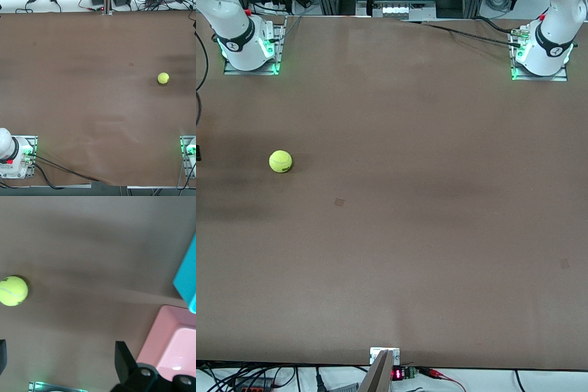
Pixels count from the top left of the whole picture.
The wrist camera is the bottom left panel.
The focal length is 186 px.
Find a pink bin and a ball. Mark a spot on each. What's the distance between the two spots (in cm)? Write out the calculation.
Pink bin: pixel (174, 349), depth ≈ 50.6 cm
Ball: pixel (11, 290), depth ≈ 40.0 cm
Offset across the image ≈ 44.7 cm
Depth offset = 50.6 − 40.0 = 10.6 cm
Total distance = √(offset across the image² + depth offset²) = √(44.7² + 10.6²) = 45.9 cm
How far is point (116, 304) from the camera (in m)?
0.462
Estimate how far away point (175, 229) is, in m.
0.379
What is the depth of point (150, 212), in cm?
36.8
